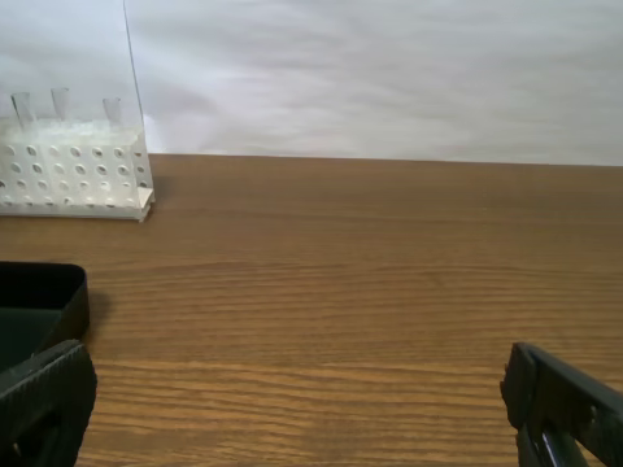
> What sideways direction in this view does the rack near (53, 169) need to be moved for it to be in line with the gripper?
Right
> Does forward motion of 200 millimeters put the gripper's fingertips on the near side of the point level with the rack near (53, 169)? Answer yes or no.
Yes
